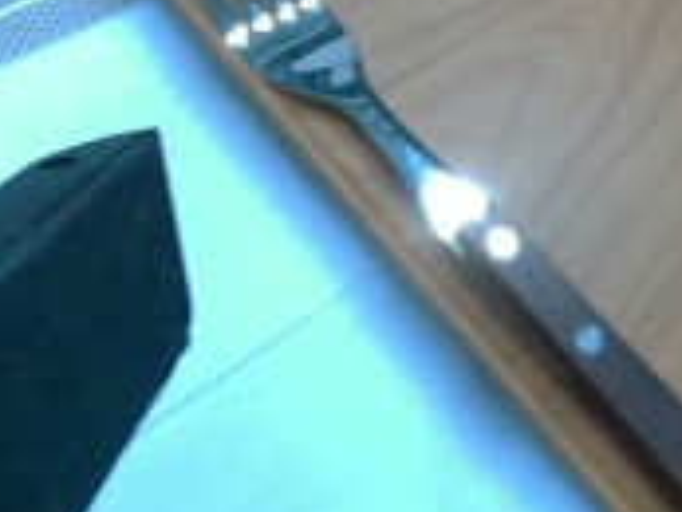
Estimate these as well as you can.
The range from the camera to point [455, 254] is 18.4 cm.
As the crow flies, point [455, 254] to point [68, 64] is 9.7 cm.
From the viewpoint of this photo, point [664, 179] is 19.3 cm away.
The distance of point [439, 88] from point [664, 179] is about 5.8 cm.
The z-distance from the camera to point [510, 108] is 20.1 cm.
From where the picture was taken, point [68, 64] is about 20.7 cm away.
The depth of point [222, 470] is 16.8 cm.
